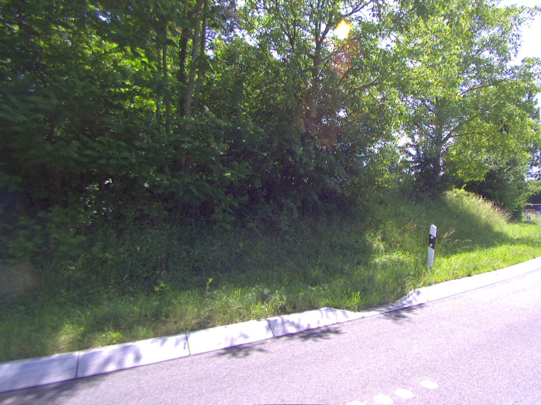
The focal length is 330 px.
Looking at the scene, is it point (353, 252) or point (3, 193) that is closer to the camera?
point (3, 193)

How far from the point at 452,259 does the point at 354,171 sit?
412 centimetres

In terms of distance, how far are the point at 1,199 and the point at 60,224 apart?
1379 mm

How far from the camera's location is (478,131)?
1703cm

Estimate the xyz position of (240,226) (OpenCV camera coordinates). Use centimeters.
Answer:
(-74, 59, 840)

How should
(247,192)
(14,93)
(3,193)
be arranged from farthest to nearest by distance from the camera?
(247,192), (3,193), (14,93)

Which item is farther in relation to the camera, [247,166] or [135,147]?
[247,166]

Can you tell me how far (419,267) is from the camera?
6.60 metres

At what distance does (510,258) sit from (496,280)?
89.5 inches

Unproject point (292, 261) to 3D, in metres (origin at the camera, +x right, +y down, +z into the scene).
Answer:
(0.54, 1.36, 7.96)

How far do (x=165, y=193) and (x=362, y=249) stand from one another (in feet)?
17.7

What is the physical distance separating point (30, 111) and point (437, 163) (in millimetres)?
16956

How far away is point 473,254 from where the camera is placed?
28.0 ft

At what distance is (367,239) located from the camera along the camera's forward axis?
966 centimetres

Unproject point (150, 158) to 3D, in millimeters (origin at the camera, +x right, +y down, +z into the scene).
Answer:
(-2426, -869, 6972)

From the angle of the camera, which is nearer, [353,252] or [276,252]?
[276,252]

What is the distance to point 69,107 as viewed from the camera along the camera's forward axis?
610cm

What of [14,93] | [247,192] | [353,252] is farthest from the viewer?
[247,192]

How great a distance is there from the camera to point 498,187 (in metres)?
27.6

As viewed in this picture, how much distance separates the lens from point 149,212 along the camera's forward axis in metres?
7.56

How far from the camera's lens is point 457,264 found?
733 cm

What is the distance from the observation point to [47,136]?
726cm

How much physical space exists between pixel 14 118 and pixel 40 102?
0.61m
